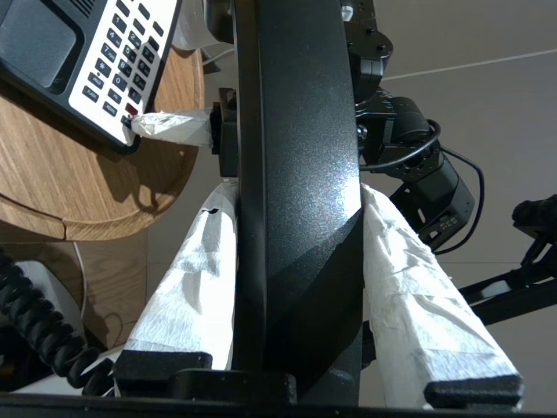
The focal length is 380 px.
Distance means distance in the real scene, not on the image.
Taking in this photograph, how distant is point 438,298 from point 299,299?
3.3 cm

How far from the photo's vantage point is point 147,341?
0.211ft

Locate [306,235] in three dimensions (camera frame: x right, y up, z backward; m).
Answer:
(0.007, -0.007, -0.095)

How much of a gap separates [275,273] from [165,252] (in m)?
1.244

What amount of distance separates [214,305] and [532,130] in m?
0.996

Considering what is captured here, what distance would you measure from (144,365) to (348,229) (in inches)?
2.28

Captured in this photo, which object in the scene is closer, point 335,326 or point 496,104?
point 335,326

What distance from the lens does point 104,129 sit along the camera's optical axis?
0.324 m

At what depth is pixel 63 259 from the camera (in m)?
0.999

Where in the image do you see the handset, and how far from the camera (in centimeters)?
[296,116], 9.8 centimeters

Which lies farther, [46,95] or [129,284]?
[129,284]

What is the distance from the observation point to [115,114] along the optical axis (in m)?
0.334

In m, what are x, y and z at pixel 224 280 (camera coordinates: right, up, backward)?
(-0.011, -0.015, -0.078)

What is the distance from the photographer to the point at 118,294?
3.927 feet

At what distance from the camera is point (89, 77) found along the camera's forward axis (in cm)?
30.3

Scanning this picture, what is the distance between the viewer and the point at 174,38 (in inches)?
18.51

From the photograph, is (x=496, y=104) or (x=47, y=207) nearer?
(x=47, y=207)

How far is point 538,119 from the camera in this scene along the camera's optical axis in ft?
2.829
